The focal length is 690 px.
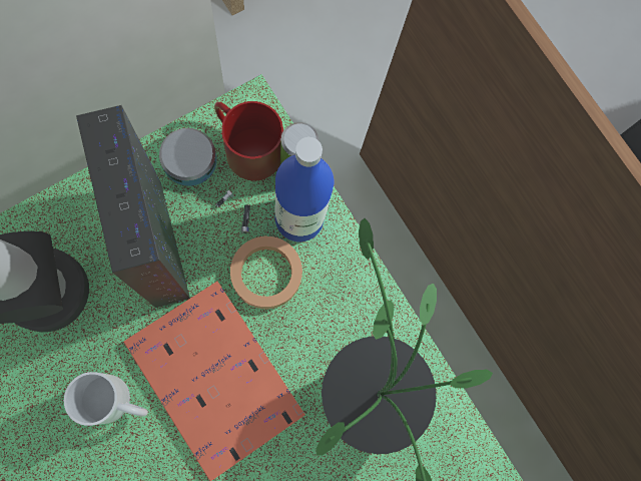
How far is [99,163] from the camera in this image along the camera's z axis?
780 mm

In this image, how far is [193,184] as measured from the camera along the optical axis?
1072 mm

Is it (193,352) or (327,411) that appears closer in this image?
(327,411)

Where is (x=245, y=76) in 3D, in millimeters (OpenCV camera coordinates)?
(-218, -479, 2028)

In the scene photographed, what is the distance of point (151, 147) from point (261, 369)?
38.7 centimetres

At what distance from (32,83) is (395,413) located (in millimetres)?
795

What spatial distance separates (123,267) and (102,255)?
31.1 cm

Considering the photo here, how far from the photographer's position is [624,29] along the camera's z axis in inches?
84.51

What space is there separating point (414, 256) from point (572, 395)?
0.585m

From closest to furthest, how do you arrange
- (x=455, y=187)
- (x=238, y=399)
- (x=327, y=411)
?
1. (x=327, y=411)
2. (x=238, y=399)
3. (x=455, y=187)

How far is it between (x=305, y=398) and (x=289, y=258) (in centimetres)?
20.8

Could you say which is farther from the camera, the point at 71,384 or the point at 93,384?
the point at 93,384

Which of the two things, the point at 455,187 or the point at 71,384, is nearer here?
the point at 71,384

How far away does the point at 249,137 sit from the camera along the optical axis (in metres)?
1.099

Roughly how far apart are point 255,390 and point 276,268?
185mm

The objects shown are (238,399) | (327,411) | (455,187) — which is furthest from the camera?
(455,187)

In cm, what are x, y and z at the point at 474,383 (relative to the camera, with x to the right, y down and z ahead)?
(15.8, 14.7, 71.2)

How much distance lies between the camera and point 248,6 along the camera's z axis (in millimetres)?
2080

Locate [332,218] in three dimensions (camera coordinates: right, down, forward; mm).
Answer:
(18, -34, 1082)

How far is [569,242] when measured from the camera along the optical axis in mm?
1186

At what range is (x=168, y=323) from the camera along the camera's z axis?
101.4 centimetres

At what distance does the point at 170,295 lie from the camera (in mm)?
970

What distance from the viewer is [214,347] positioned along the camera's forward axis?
1.011 m
